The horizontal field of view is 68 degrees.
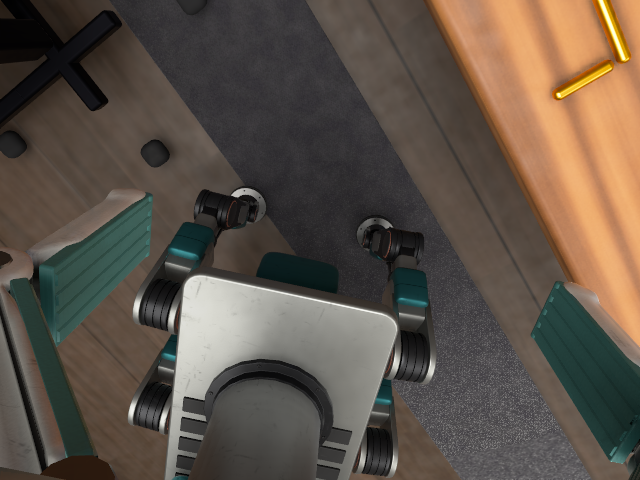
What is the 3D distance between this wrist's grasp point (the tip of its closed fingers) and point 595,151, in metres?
0.274

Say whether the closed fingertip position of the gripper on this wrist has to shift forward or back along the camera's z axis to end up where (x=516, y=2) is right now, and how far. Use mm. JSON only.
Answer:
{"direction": "forward", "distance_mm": 143}

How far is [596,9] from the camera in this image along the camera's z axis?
0.309 m

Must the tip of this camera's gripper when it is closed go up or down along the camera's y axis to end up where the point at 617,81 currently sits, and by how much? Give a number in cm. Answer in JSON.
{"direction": "up", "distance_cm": 12.0}

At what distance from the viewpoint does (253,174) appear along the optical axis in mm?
1140

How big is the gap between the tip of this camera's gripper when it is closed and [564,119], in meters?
0.258

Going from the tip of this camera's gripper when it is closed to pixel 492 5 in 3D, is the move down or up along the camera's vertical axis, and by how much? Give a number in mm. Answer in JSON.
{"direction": "up", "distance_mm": 166}

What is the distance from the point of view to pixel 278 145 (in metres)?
1.107

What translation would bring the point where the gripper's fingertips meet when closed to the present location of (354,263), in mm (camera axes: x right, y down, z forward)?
(79, 51, 1048)

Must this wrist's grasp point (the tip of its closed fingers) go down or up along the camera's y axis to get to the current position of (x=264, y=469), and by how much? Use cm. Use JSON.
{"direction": "down", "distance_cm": 25.0}

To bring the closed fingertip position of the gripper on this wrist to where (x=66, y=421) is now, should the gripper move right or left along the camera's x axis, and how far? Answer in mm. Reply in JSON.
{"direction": "left", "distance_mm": 51}

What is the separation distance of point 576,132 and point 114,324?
4.329 feet

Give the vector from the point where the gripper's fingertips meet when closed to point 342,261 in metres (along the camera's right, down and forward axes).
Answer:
(0.048, 0.046, 1.048)

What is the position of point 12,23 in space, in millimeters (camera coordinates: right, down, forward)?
(-552, -388, 848)

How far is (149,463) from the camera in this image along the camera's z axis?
1.587 meters

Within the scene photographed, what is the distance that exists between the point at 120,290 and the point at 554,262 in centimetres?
115.3

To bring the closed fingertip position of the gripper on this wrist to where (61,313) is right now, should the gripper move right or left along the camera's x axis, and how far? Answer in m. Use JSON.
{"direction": "left", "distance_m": 0.076}

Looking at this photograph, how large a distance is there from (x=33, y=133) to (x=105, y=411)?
2.887 feet

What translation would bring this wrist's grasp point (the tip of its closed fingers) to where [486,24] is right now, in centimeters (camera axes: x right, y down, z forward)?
(10.3, -15.6, 14.9)

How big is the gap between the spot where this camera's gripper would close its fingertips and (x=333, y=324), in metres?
0.488
